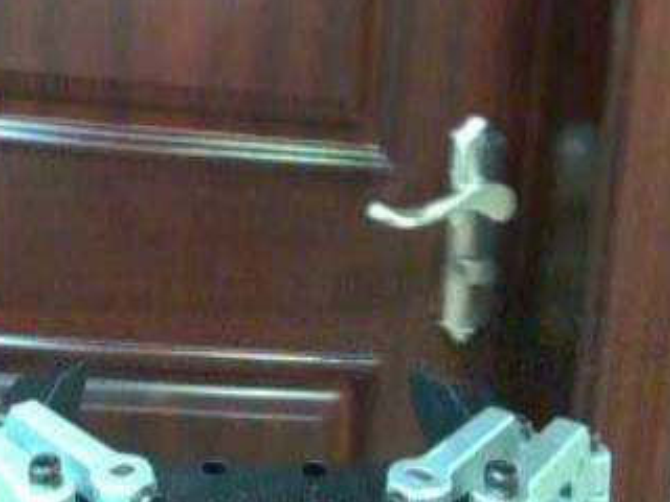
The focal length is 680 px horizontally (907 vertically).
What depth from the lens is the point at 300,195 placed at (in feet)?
1.799

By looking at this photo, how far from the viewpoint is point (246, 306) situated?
551 millimetres

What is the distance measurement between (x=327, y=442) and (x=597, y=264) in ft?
0.751

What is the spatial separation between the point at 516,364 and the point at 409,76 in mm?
194

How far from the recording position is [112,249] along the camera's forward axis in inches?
20.42

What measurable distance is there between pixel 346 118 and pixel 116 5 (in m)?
0.193

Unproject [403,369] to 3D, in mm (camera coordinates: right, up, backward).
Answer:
(51, -71, -591)

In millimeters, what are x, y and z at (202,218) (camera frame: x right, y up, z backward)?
(-106, 19, -532)

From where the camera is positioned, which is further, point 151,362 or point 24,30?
point 151,362

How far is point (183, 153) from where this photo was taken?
52.2 cm

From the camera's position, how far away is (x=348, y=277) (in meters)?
0.568

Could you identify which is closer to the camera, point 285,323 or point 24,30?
point 24,30

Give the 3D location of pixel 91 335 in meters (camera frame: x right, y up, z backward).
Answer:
(-0.194, -0.051, -0.524)

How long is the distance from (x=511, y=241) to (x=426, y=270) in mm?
70

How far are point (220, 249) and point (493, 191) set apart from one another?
0.210 m

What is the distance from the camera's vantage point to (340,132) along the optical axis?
551 millimetres

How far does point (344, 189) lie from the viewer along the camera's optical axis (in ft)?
1.824

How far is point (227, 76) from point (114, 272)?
0.480 feet

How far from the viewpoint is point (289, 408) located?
57.3 cm

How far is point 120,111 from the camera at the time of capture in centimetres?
50.7

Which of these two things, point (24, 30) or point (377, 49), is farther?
point (377, 49)
